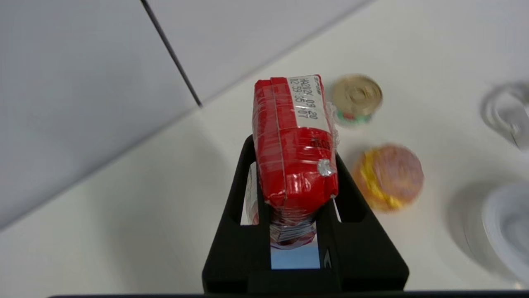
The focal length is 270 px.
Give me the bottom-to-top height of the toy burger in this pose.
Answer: 55 mm
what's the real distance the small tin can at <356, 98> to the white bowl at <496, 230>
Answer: 205 mm
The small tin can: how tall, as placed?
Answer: 37 mm
